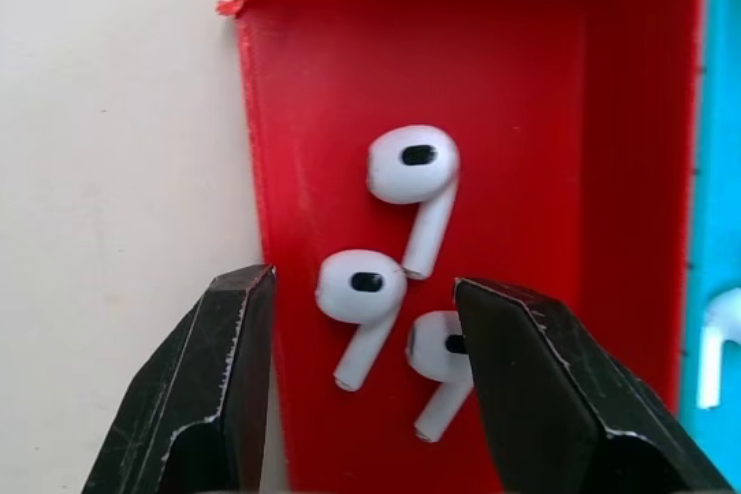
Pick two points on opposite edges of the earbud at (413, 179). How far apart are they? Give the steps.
True span ~ 3.1 cm
Opposite edges: (413, 126), (413, 278)
Span in pixels = 278 - 126 = 152 px
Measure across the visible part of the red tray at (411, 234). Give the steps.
True span ~ 7.6 cm
Opposite edges: (263, 234), (685, 234)
Span in pixels = 685 - 263 = 422 px
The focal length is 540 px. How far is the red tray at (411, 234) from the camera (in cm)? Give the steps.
Depth = focal length * true span / span in pixels = 540 * 7.6 / 422 = 9.7 cm
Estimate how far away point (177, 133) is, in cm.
11.0
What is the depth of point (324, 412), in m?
0.120
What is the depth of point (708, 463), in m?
0.059
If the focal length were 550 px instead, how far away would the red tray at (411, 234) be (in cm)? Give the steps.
Depth = focal length * true span / span in pixels = 550 * 7.6 / 422 = 9.9 cm
